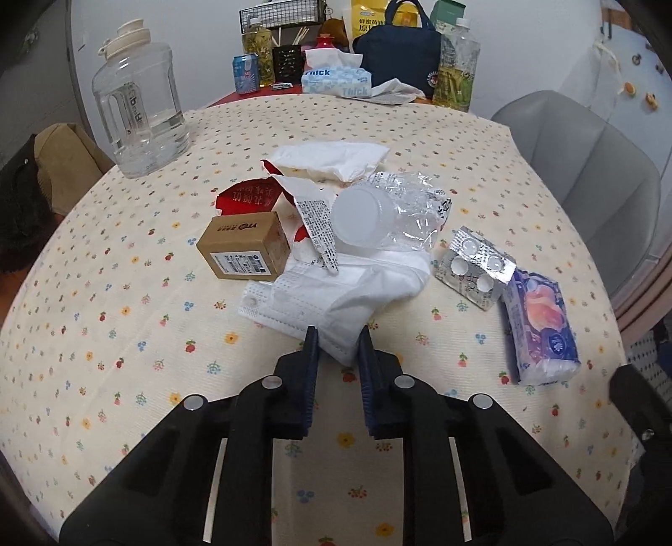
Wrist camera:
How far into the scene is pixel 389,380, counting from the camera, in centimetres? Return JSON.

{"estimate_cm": 8.1}

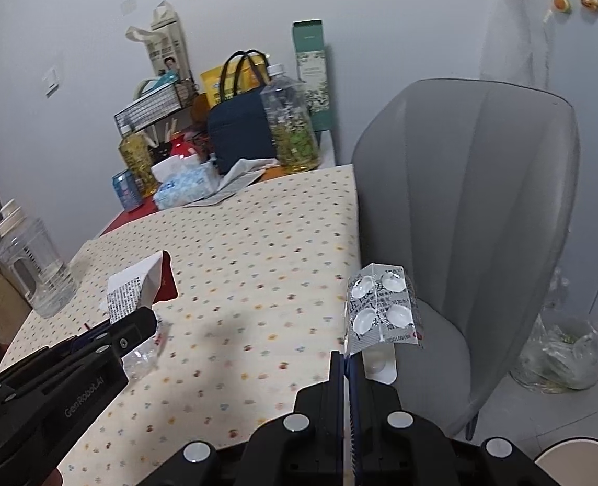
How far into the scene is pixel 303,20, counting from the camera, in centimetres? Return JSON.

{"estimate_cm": 83.7}

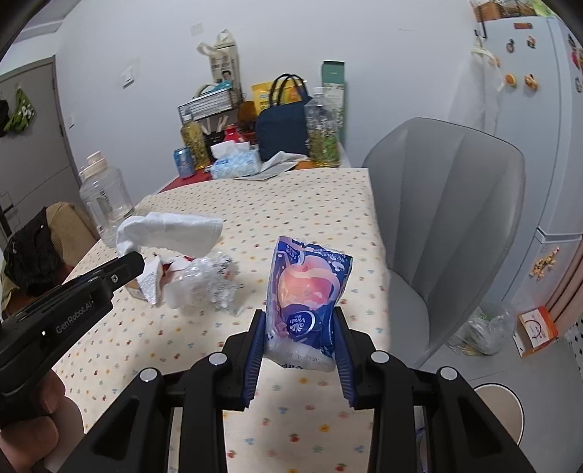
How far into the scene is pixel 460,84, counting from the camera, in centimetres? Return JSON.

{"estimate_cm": 68.8}

